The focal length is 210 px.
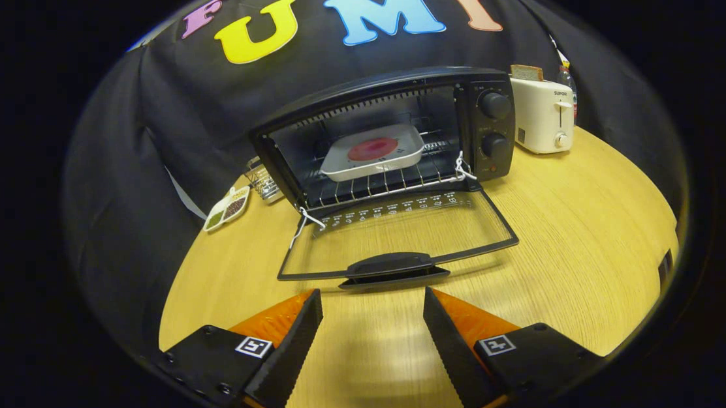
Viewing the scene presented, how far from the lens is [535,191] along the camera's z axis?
0.769 feet

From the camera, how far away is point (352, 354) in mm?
158

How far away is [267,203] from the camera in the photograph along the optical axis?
44.9 centimetres

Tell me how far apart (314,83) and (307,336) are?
0.726 m

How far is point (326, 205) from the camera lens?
306 millimetres

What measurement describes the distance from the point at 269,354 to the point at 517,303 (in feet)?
0.683

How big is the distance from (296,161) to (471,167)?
9.88 inches

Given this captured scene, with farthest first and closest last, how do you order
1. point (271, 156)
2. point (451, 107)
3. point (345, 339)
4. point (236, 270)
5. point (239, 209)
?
1. point (239, 209)
2. point (236, 270)
3. point (271, 156)
4. point (451, 107)
5. point (345, 339)

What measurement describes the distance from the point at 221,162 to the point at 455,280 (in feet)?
2.854

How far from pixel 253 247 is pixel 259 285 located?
102 millimetres

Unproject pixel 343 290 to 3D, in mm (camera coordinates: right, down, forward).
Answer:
(-24, 113, 225)

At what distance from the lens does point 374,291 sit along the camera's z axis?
0.212 m

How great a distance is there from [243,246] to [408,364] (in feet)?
1.206

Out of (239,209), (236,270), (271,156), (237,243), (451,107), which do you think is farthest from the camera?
(239,209)

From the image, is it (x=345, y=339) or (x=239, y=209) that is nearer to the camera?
(x=345, y=339)

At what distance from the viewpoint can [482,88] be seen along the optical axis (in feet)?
0.581

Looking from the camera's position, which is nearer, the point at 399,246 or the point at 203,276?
the point at 399,246

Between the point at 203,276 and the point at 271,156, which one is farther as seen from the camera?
the point at 203,276

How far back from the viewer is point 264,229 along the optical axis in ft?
1.243

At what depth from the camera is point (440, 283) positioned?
194 mm

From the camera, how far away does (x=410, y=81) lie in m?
0.187

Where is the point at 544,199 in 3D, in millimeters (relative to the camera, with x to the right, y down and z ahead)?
(249, -10, 218)

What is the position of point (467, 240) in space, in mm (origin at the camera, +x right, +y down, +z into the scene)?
(118, 48, 220)
